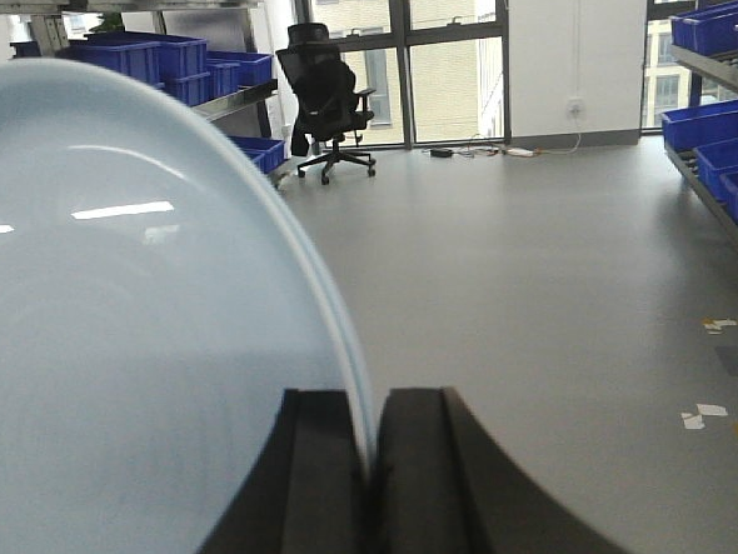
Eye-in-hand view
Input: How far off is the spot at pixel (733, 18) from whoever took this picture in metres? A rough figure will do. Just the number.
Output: 2.7
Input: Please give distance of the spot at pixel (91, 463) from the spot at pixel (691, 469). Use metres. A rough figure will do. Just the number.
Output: 1.6
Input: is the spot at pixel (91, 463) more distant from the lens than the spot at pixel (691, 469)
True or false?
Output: False
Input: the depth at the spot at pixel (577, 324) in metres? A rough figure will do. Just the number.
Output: 2.2
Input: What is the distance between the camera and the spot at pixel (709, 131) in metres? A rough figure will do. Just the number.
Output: 3.3
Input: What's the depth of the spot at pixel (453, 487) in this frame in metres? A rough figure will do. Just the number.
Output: 0.1
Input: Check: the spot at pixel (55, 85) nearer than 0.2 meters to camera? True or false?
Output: True
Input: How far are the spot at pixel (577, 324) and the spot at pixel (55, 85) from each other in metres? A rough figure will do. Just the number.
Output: 2.2
